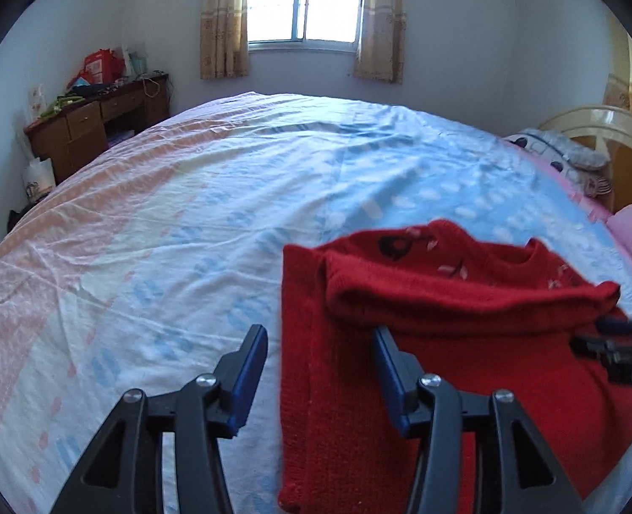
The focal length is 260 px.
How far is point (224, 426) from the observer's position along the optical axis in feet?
0.194

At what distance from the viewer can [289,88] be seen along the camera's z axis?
1.659 metres

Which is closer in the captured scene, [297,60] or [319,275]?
[319,275]

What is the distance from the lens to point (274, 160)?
0.358m

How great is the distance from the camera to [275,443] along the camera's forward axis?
4.07 inches

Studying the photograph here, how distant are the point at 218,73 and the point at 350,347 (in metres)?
2.099

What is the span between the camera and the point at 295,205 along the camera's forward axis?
10.29 inches

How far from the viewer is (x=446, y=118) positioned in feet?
5.258

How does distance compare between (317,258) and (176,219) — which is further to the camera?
(176,219)

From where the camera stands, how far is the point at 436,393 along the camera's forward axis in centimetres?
6.6

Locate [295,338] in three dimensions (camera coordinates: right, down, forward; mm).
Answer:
(-11, 43, 132)

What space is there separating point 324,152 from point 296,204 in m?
0.171

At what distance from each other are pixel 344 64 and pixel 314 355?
2018mm

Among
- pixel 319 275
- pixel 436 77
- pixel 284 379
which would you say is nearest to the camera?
pixel 284 379

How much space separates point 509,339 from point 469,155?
530mm

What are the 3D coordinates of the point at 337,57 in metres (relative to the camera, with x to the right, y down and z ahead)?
(0.157, -1.454, 1.478)

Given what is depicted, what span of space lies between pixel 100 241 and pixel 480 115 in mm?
2296

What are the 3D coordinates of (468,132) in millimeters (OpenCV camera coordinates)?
(604, -500, 816)

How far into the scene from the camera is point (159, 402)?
63 mm

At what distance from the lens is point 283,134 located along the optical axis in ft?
1.525

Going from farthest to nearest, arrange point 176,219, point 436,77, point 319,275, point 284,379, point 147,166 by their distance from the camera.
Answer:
1. point 436,77
2. point 147,166
3. point 176,219
4. point 319,275
5. point 284,379

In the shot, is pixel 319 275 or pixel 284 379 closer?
pixel 284 379

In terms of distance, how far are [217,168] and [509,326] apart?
0.379m
